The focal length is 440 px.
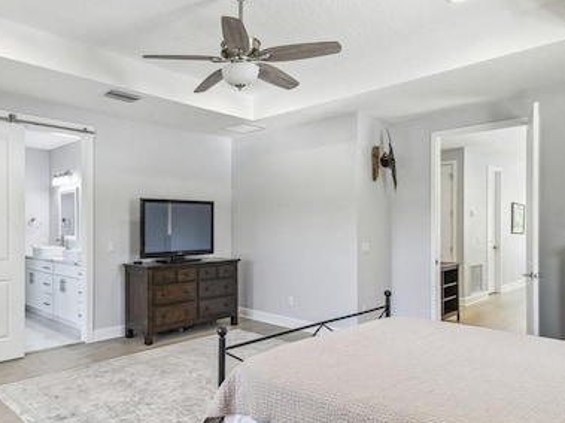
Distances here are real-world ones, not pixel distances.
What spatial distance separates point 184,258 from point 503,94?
3.76 metres

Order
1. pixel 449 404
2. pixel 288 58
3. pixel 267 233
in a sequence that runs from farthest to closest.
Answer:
pixel 267 233, pixel 288 58, pixel 449 404

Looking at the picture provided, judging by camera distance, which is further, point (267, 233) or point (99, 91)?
point (267, 233)

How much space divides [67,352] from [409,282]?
12.9ft

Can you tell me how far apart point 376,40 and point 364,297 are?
268 centimetres

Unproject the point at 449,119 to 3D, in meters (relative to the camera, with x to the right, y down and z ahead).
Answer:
(1.74, -0.96, 5.22)

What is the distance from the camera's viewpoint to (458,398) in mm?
1706

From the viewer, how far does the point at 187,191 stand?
570cm

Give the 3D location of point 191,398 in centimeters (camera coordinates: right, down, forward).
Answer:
(-69, 140, 312)

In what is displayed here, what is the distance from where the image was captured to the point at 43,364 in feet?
12.1

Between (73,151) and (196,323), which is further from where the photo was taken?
(73,151)

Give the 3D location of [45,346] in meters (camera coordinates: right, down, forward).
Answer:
(-2.53, 1.44, 4.23)

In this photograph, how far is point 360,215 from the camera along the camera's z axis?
515 cm

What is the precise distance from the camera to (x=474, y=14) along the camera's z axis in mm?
3583

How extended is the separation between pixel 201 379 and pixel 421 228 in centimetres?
316

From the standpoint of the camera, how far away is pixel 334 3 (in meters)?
3.24

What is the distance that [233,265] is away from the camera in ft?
18.2

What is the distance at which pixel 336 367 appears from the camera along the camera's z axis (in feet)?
6.56

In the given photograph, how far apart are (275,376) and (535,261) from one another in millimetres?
2714

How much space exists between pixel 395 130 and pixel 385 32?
1.99 meters

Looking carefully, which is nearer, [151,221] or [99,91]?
[99,91]

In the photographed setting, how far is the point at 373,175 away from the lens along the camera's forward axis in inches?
211

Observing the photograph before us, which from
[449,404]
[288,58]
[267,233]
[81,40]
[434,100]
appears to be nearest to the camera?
[449,404]
